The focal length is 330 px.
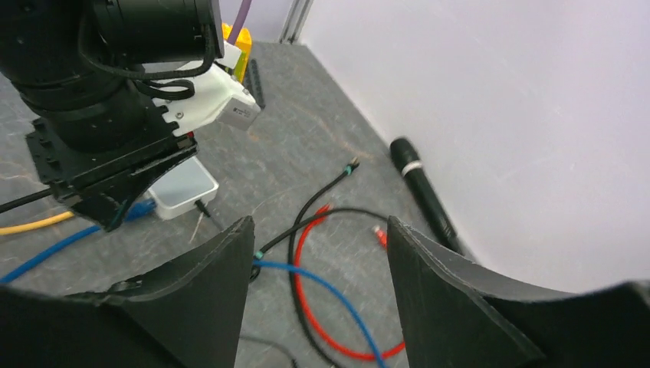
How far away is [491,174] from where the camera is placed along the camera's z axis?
0.53 m

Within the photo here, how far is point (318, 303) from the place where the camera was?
381 mm

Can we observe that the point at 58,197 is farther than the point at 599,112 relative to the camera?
No

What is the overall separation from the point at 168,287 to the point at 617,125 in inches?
20.55

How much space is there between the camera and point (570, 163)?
445 mm

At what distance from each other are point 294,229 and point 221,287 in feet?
1.06

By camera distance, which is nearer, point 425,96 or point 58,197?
point 58,197

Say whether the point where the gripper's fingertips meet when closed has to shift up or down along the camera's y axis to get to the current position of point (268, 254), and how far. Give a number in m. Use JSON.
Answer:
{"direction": "down", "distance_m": 0.065}

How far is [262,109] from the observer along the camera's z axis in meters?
0.56

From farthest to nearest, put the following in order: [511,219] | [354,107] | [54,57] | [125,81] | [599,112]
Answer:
[354,107] → [511,219] → [599,112] → [125,81] → [54,57]

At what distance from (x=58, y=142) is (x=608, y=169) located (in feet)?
1.88

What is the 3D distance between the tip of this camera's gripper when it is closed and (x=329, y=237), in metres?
0.30

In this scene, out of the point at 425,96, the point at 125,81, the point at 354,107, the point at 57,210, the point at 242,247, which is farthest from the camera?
the point at 354,107

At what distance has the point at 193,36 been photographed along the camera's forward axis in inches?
6.68

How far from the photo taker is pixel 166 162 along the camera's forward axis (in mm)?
255

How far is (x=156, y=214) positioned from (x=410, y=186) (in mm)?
398

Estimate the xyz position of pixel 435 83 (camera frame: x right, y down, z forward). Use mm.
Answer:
(192, -174, 563)

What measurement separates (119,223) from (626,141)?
565 millimetres

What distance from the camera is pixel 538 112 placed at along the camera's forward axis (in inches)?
18.13

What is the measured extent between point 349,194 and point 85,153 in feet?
1.18

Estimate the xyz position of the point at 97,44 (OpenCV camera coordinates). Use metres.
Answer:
(-0.122, -0.076, 0.177)

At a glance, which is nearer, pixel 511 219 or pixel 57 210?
pixel 57 210

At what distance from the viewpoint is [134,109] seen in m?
0.22

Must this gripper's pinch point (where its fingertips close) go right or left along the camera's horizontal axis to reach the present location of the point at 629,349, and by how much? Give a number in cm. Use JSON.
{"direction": "right", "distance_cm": 3.4}

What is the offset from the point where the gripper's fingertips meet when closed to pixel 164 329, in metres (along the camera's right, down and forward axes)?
(-0.030, 0.011, -0.085)

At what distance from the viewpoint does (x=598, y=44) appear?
399 millimetres

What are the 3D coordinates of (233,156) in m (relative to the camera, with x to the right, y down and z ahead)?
(-0.126, -0.041, 0.465)
